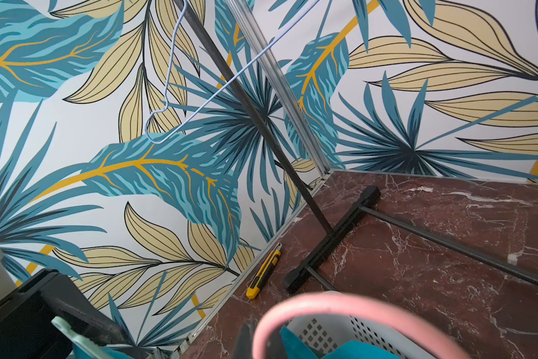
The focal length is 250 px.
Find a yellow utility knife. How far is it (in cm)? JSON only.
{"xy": [263, 270], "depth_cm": 65.0}
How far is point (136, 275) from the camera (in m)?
0.64
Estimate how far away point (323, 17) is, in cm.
54.7
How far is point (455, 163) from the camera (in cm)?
54.2
